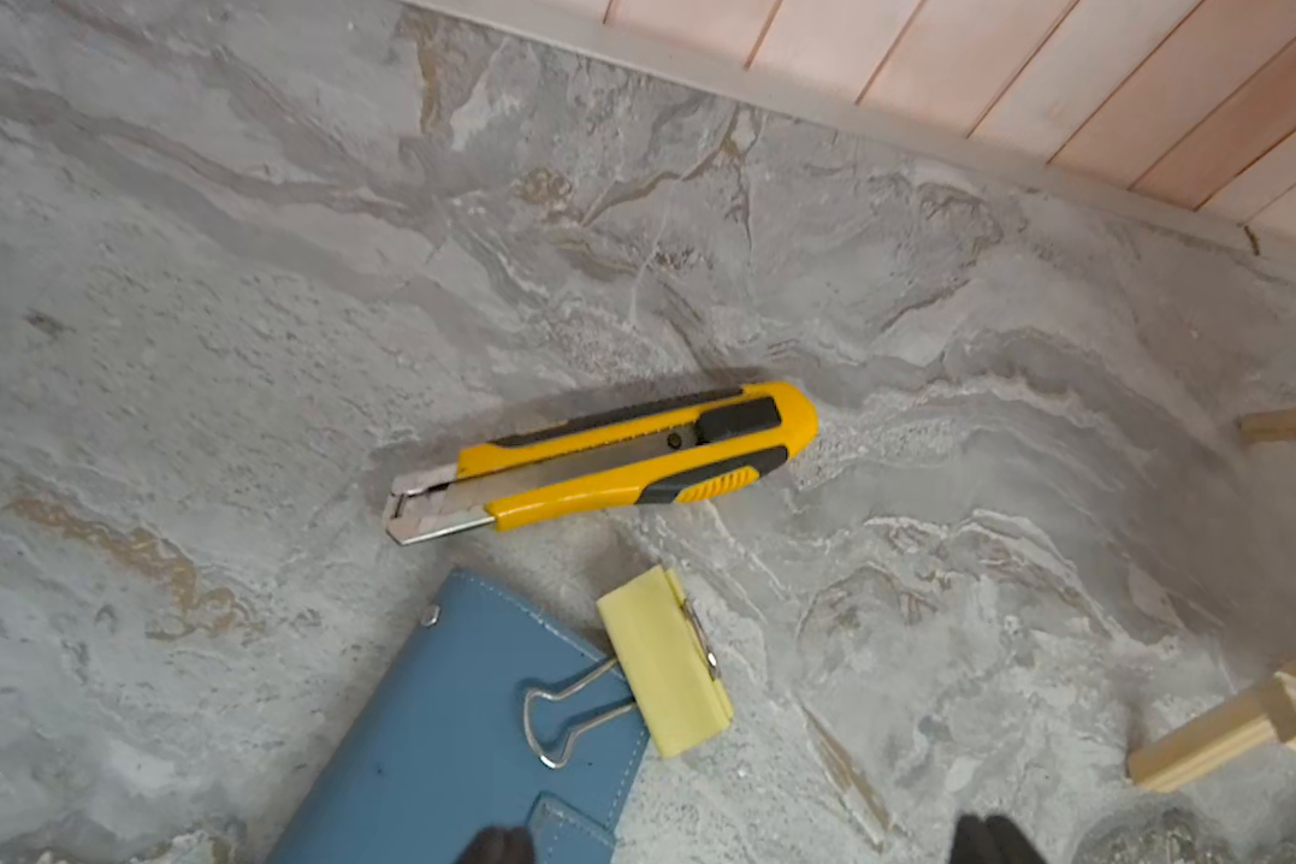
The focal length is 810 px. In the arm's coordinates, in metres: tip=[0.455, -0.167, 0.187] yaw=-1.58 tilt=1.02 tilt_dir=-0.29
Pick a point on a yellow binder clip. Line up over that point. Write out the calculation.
Yellow binder clip: at (664, 663)
Where the gripper would land: (501, 849)
Error right in the picture: about 0.039 m
Error up in the picture: about 0.047 m
Picture right, in the arm's axes = (cos(yaw), sin(yaw)) = (cos(-1.58), sin(-1.58)) = (-0.009, -1.000)
Picture up, in the arm's axes = (-sin(yaw), cos(yaw)) = (1.000, -0.009)
Move = error right * picture right + error up * picture up = 0.039 * (-0.009, -1.000) + 0.047 * (1.000, -0.009) = (0.047, -0.039) m
New position = tip + move = (0.455, -0.167) + (0.047, -0.039) = (0.502, -0.206) m
Length of the move = sqrt(0.047^2 + (-0.039)^2) = 0.061 m
Lined up to begin with (within 0.02 m)? 0.061 >= 0.02, so no
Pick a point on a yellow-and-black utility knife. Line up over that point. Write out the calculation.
Yellow-and-black utility knife: at (621, 455)
Where the gripper would land: (501, 849)
Error right in the picture: about 0.021 m
Error up in the picture: about 0.111 m
Picture right, in the arm's axes = (cos(yaw), sin(yaw)) = (cos(-1.58), sin(-1.58)) = (-0.009, -1.000)
Picture up, in the arm's axes = (-sin(yaw), cos(yaw)) = (1.000, -0.009)
Move = error right * picture right + error up * picture up = 0.021 * (-0.009, -1.000) + 0.111 * (1.000, -0.009) = (0.111, -0.022) m
New position = tip + move = (0.455, -0.167) + (0.111, -0.022) = (0.566, -0.189) m
Length of the move = sqrt(0.111^2 + (-0.022)^2) = 0.113 m
Lined up to begin with (within 0.02 m)? 0.113 >= 0.02, so no
